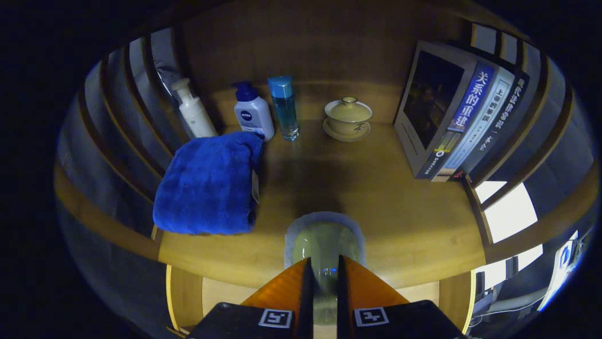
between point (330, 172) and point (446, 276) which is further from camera Point (330, 172).
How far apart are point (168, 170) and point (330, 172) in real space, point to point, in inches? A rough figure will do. 10 inches.
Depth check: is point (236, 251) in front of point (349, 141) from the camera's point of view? Yes.
